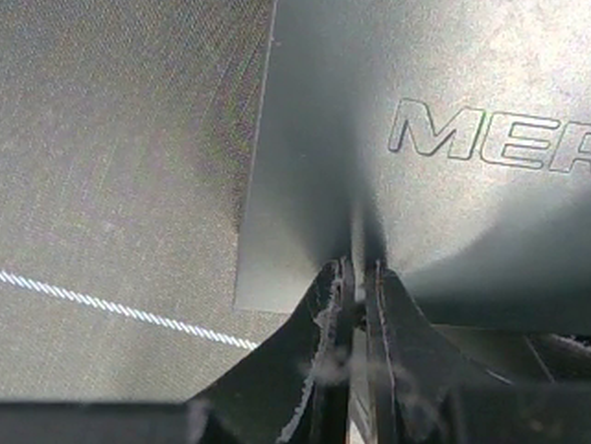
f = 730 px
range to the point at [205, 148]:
162 mm
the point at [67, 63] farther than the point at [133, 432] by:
115 mm
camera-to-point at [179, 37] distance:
146 mm
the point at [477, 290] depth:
155 mm
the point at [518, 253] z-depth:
149 mm
